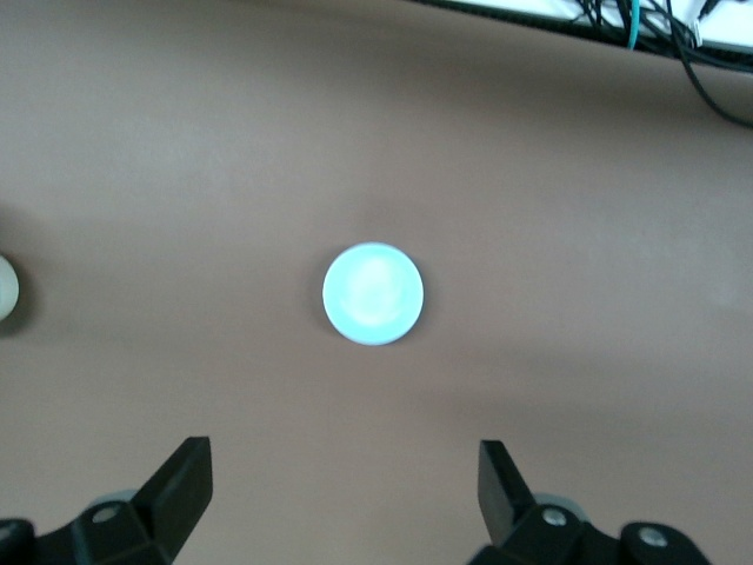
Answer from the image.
For a two-finger grasp, how wide is the blue bowl located at [373, 293]? A rough figure will do.
Answer:
about 123 mm
Quick one: depth of the blue bowl located at [373, 293]? A rough figure will do.
Answer:
about 587 mm
what is distance of the white bowl located at [6, 288] to the camera
A rough figure will do.
Answer:
about 570 mm
